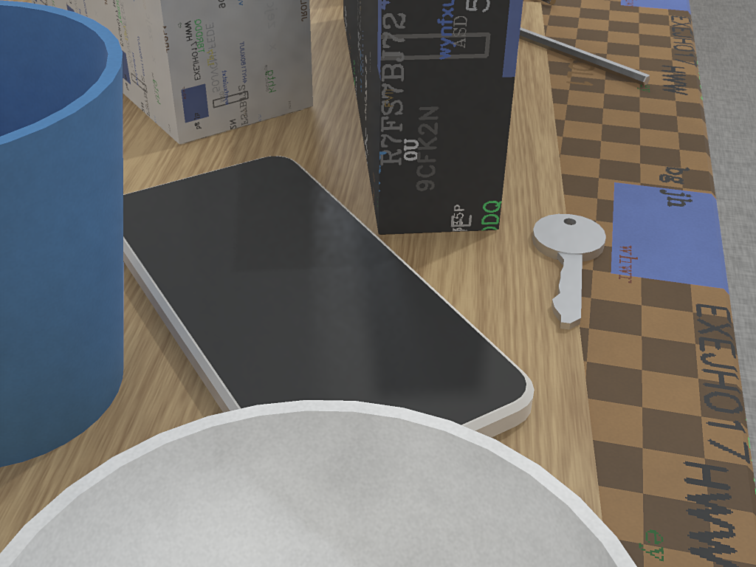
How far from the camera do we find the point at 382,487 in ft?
0.594

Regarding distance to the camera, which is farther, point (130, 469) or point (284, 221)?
point (284, 221)

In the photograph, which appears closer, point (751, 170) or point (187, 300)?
point (187, 300)

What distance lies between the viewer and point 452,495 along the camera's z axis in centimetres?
17.6

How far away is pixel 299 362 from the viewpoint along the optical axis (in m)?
0.230

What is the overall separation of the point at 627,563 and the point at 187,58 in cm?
23.9

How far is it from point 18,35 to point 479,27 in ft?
0.392

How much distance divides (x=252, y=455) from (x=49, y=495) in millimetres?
58

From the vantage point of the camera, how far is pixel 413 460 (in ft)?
0.584

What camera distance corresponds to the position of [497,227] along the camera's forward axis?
11.54 inches

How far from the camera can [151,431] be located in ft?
0.727

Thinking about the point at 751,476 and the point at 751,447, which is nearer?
the point at 751,476

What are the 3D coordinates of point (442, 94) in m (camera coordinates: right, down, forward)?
(0.019, -0.055, 0.264)

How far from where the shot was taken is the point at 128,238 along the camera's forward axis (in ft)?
0.898

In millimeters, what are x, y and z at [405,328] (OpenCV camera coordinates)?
(7, 12, 241)

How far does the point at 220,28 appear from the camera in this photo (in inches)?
12.75

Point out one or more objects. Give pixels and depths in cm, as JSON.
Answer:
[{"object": "key", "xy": [571, 252], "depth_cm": 27.9}]

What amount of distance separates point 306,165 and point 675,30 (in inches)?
8.49
